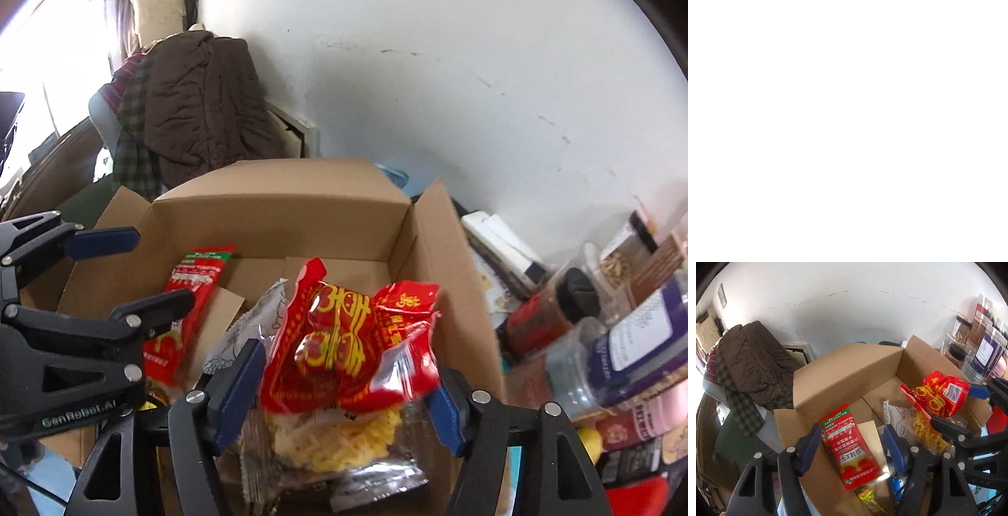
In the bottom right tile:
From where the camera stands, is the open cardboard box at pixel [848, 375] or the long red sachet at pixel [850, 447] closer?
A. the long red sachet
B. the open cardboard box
A
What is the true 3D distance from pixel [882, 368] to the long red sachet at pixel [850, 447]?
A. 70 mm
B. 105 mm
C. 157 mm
C
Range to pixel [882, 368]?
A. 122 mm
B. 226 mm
B
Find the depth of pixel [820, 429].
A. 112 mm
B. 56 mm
A
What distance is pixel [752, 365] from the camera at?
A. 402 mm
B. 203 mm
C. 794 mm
A
